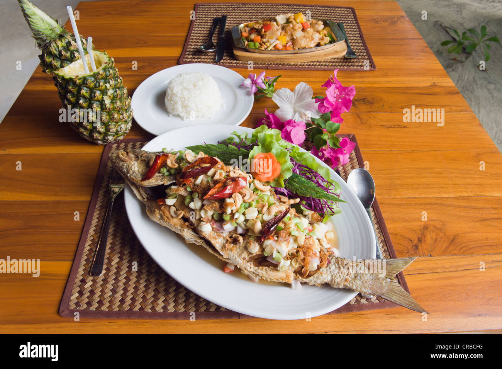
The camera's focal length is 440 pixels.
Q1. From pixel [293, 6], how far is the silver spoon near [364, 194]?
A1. 59.0 centimeters.

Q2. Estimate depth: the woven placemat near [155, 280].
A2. 59.1 centimeters.

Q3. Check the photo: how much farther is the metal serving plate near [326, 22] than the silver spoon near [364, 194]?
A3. 27.1 centimeters.

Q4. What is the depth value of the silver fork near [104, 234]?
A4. 62.0 centimeters.

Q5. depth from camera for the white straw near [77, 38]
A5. 62.1 centimeters.

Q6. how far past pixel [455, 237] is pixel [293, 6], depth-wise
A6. 40.7 centimeters.

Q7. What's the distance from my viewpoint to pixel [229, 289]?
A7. 55.0 centimeters.

